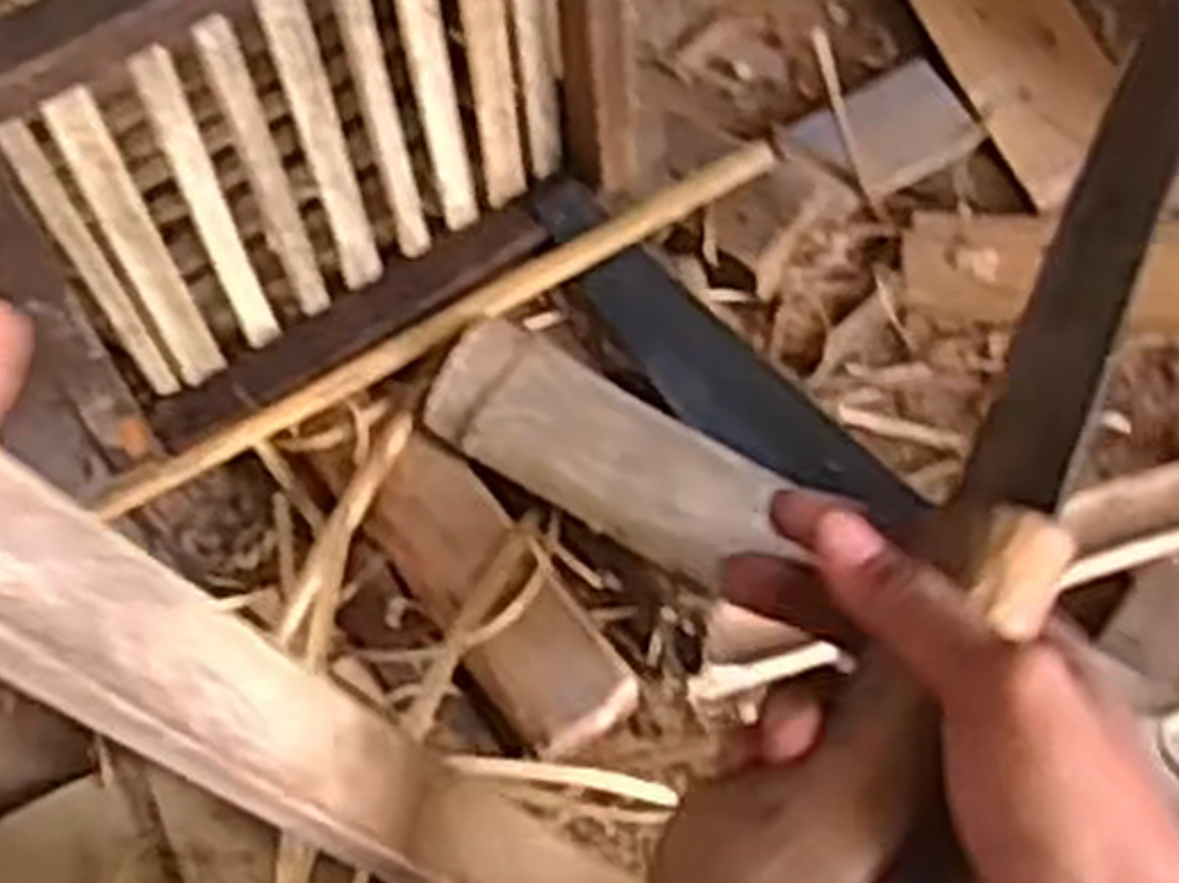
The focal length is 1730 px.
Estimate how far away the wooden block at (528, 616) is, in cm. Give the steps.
Edge pixels: (391, 464), (628, 767)
Actual span ~ 18.4 cm
Span in the image = sqrt((628 - 391)**2 + (767 - 464)**2) = 385 px
Distance = focal length * actual span / span in the image = 1730 * 18.4 / 385 = 82.7 cm
